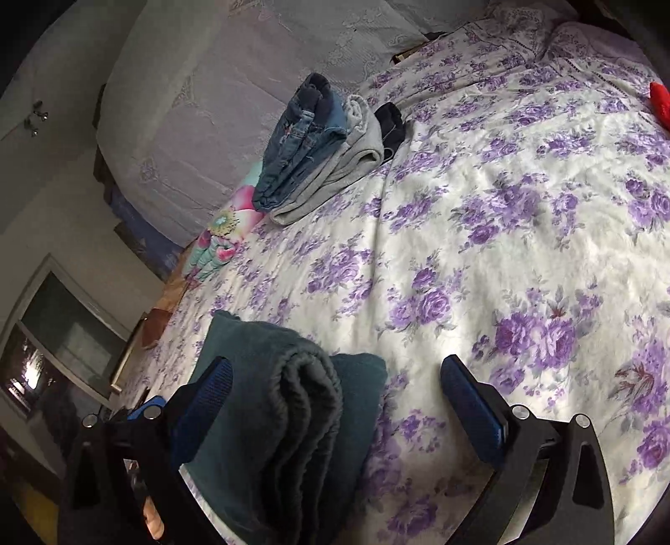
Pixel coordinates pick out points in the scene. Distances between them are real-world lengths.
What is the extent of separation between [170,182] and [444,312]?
1284 mm

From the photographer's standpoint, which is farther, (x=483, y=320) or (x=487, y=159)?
(x=487, y=159)

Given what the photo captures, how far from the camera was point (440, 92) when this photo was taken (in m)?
0.371

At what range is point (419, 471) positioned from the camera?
0.285 feet

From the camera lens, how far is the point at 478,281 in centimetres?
12.9

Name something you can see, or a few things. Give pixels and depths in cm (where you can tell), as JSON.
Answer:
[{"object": "bright patterned cloth", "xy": [226, 227], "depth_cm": 60.5}, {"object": "pants", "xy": [293, 419]}]

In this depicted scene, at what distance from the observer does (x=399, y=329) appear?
0.151 metres

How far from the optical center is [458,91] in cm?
33.7

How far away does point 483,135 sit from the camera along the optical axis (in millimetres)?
216

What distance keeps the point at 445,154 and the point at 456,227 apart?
134mm

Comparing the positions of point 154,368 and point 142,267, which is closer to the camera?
point 154,368

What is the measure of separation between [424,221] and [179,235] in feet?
4.635

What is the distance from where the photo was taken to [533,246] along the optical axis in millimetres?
111

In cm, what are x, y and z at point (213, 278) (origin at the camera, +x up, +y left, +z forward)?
(2.2, 36.1, 69.2)

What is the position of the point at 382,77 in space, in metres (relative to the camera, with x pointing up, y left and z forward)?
(0.510, -0.110, 0.473)

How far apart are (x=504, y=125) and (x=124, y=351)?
2.191m

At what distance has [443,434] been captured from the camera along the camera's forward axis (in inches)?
3.64
